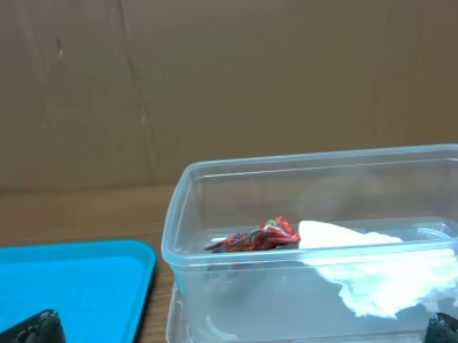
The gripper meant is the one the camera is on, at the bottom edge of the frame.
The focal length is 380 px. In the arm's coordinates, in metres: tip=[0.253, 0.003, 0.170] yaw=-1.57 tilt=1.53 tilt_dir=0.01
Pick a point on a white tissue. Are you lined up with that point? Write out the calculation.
White tissue: at (390, 282)
Where the gripper would land if lowered straight down: below the picture
Gap right in the picture ≈ 0.107 m
Gap up in the picture ≈ 0.164 m
Picture right, in the arm's axes = (cos(yaw), sin(yaw)) = (cos(-1.57), sin(-1.57)) = (0.001, -1.000)
Picture up, in the arm's axes = (-sin(yaw), cos(yaw)) = (1.000, 0.001)
Move = gap right × picture right + gap up × picture up = 0.107 × (0.001, -1.000) + 0.164 × (1.000, 0.001) = (0.164, -0.107) m
New position = tip + move = (0.253, 0.003) + (0.164, -0.107) = (0.417, -0.104) m
Distance to move = √(0.164² + (-0.107)²) = 0.196 m
Lined up (within 0.02 m)? 0.196 ≥ 0.02, so no
